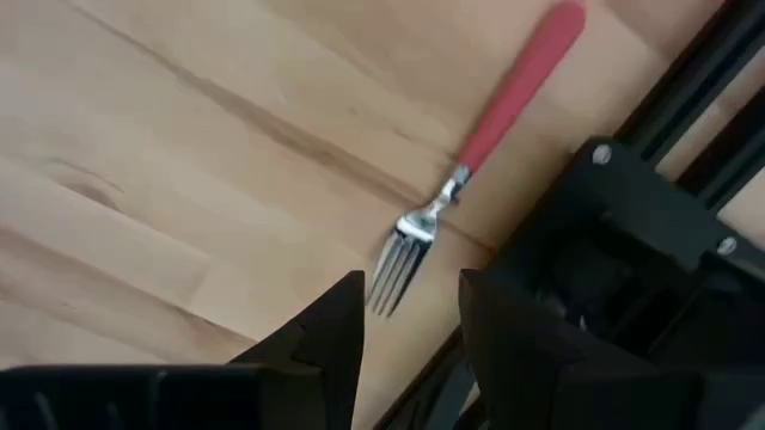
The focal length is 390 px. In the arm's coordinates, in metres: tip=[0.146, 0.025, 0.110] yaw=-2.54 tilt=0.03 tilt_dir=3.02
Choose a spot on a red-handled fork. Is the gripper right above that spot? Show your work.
Red-handled fork: at (489, 128)
Going straight down, the gripper lands at: (394, 171)
Gap right in the picture ≈ 0.051 m
Gap up in the picture ≈ 0.025 m
Picture right, in the arm's axes = (cos(yaw), sin(yaw)) = (cos(-2.54), sin(-2.54)) = (-0.824, -0.566)
Picture up, in the arm's axes = (-sin(yaw), cos(yaw)) = (0.566, -0.824)
Move = gap right × picture right + gap up × picture up = 0.051 × (-0.824, -0.566) + 0.025 × (0.566, -0.824) = (-0.028, -0.049) m
Goal = tip + move = (0.146, 0.025) + (-0.028, -0.049) = (0.118, -0.024) m
Length of the move = √((-0.028)² + (-0.049)²) = 0.056 m
Lined up (within 0.02 m)? 0.056 ≥ 0.02, so no
